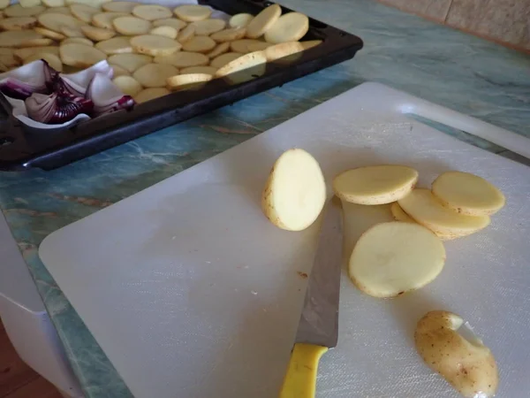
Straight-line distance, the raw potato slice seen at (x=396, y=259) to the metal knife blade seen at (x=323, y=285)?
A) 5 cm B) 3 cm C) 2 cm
A
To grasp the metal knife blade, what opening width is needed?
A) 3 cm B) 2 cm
B
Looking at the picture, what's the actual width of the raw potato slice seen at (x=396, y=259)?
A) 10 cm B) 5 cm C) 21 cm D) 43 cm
B
